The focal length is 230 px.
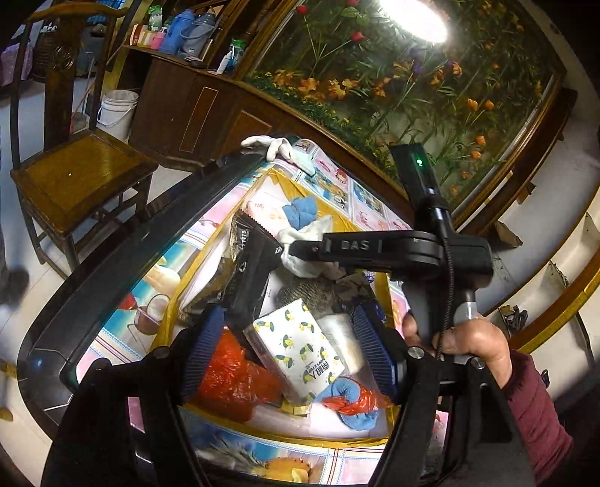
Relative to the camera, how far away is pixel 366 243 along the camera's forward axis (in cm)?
14.0

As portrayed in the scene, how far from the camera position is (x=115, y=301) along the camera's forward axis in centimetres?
14.2

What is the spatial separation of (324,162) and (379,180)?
0.841 metres

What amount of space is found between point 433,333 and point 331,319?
99 millimetres

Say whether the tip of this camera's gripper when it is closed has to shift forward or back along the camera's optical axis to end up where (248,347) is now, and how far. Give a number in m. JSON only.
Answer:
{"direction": "forward", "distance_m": 0.028}

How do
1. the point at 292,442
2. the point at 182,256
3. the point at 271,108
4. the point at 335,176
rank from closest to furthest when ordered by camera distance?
1. the point at 292,442
2. the point at 182,256
3. the point at 335,176
4. the point at 271,108

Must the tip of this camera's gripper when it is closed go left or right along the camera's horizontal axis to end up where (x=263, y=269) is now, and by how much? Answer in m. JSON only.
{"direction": "left", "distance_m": 0.022}

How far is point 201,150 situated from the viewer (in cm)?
144.3

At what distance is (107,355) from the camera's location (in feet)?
0.372

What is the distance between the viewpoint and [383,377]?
0.247 ft

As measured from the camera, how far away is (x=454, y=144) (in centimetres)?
115.6

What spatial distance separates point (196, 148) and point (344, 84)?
1.062m

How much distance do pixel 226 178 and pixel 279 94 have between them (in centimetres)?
119.0

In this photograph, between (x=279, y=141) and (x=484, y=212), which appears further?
(x=484, y=212)

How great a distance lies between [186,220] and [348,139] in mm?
1334

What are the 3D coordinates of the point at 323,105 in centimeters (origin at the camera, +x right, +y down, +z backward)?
(21.3, -85.2, -121.1)

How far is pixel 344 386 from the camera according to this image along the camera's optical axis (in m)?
0.170

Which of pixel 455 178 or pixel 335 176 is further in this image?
pixel 455 178

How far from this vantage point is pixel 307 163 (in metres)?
0.502

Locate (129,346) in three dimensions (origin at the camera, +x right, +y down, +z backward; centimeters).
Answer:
(-11.7, 7.4, -12.9)

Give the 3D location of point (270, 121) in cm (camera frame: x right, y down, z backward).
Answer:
(-11.3, -75.6, -126.5)

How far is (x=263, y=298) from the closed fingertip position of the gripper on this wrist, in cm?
6.5

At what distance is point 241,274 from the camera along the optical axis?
19.0cm

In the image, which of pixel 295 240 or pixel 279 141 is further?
pixel 279 141

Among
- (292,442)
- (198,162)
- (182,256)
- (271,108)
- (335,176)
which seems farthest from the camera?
(198,162)

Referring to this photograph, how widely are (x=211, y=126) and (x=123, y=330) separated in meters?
1.528

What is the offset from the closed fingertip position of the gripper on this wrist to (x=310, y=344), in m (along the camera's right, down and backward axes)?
(0.017, 0.039, -0.033)
